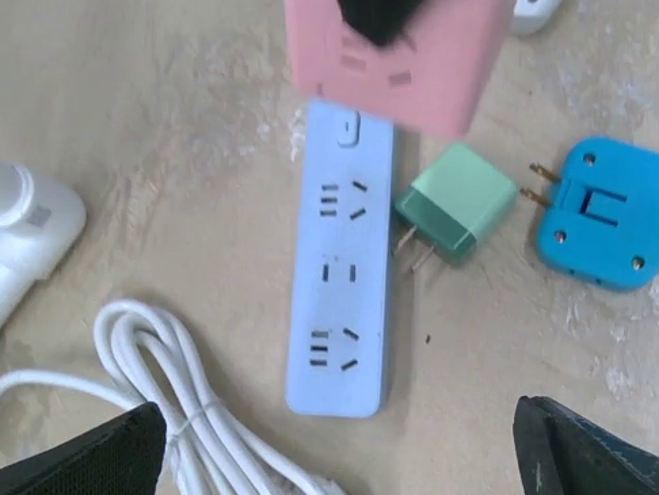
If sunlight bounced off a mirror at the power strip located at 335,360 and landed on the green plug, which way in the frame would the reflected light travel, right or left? right
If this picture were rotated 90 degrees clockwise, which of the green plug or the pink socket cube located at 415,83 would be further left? the green plug
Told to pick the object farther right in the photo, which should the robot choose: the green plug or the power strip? the green plug
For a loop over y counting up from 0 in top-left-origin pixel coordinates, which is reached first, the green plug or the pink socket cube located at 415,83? the pink socket cube
